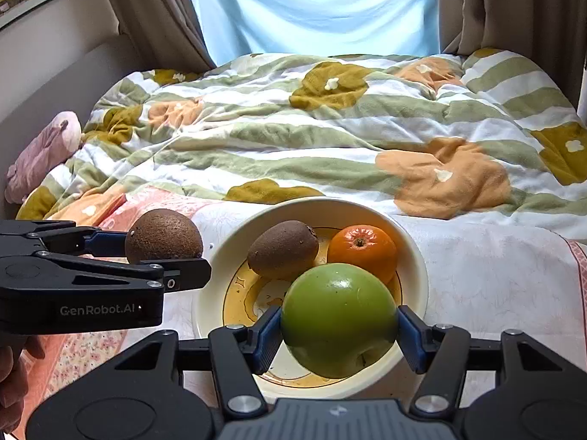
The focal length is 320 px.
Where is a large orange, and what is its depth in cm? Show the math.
Pixel: (364, 246)
Opposite edges: (333, 237), (396, 261)
Apparent size = √((396 - 333)² + (261 - 237)²) = 67 px
True size ≈ 5.5 cm
Distance = focal length × true size / apparent size = 320 × 5.5 / 67 = 26.3 cm
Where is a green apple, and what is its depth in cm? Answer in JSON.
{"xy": [338, 323], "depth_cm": 11.1}
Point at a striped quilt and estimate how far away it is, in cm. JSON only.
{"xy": [478, 138], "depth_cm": 64.3}
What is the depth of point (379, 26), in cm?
115.3
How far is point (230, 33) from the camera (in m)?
1.293
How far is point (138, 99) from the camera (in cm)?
104.9
